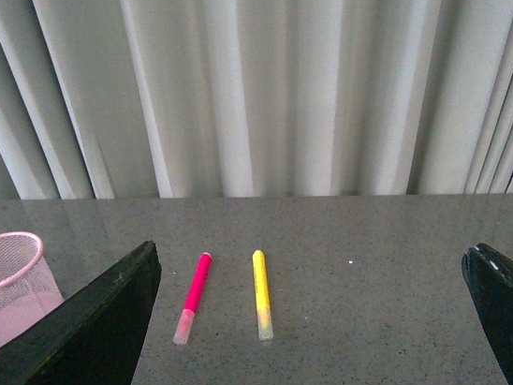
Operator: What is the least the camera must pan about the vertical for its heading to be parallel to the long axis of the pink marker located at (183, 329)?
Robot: 9 deg
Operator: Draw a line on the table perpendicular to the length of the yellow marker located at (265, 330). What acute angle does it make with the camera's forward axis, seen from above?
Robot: 86 deg
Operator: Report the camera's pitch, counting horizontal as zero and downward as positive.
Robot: 31 deg
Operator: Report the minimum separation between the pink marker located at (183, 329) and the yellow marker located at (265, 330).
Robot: 6 cm
